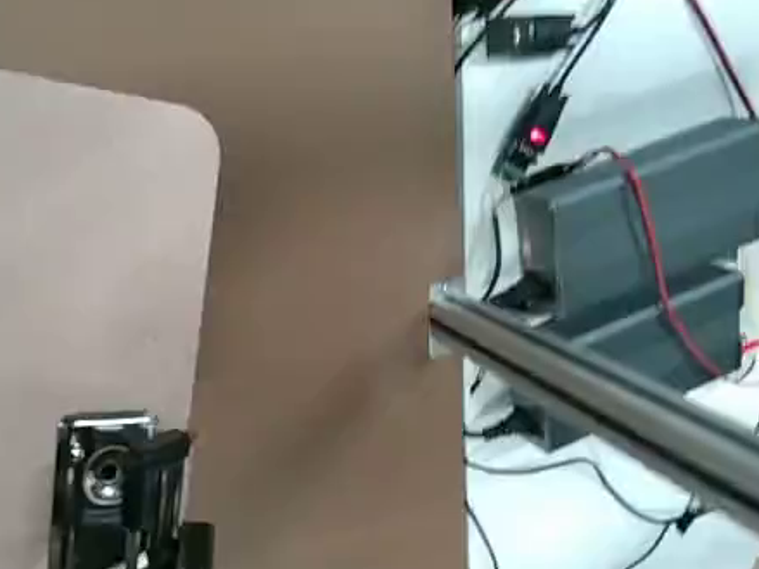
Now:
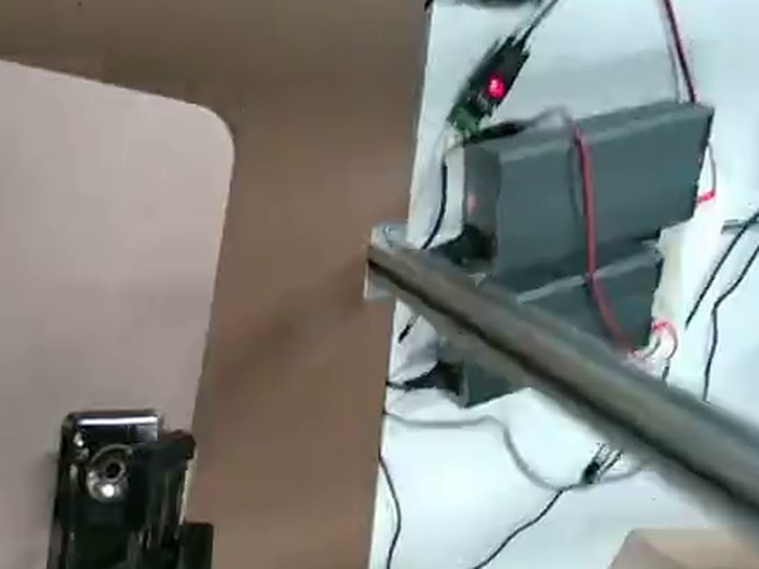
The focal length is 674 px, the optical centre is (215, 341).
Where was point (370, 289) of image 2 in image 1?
[435, 346]
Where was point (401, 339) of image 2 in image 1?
[474, 390]
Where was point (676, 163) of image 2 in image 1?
[744, 180]
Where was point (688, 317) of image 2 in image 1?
out of view
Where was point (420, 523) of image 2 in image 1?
[518, 568]
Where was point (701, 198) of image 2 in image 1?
out of view
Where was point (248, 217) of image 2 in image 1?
[306, 292]
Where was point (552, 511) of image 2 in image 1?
[661, 545]
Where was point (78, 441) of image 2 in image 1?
moved
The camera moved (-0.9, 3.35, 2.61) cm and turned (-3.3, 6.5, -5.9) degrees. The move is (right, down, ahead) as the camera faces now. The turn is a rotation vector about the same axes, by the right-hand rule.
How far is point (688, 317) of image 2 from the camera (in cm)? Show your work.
Same point in image 1: out of view, so can't triangulate
Depth ~ 82.6 cm
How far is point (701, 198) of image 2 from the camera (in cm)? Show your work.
Same point in image 1: out of view, so can't triangulate
Depth ~ 75.0 cm
